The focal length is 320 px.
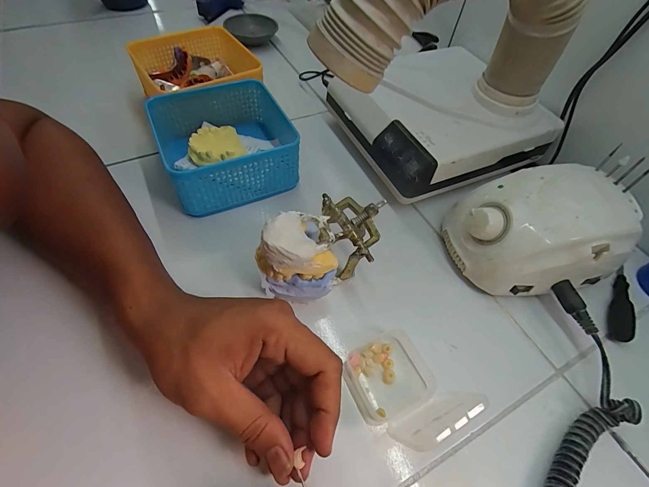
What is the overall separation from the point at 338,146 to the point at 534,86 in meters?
0.242

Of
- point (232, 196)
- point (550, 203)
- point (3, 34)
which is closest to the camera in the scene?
point (550, 203)

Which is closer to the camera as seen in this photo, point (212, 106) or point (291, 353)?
point (291, 353)

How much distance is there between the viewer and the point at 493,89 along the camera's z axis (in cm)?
34.0

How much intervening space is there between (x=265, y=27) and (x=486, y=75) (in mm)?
387

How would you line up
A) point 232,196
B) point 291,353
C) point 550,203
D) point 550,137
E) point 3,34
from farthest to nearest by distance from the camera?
point 3,34 → point 550,137 → point 232,196 → point 550,203 → point 291,353

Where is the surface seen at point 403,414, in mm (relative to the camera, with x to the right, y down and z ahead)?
(56, 122, 230)

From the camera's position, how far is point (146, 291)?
8.65 inches

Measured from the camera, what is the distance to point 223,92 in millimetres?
365

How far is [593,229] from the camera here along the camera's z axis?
0.260m

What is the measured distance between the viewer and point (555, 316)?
296 mm

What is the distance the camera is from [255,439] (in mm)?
189

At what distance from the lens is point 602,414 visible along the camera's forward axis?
238 millimetres

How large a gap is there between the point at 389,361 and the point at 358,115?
0.262 m

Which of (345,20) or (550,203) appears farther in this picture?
(550,203)

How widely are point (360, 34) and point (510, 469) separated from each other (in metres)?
0.318

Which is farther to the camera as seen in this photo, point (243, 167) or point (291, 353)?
point (243, 167)

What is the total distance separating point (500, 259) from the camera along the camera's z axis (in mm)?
276

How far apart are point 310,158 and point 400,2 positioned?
0.288 meters

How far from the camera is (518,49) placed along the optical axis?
0.977 ft

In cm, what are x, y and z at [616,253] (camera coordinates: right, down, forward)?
(24.4, 0.8, 26.9)

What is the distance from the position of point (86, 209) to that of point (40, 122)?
9.0 cm

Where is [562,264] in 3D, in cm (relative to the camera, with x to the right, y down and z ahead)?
(19.5, 1.7, 26.5)
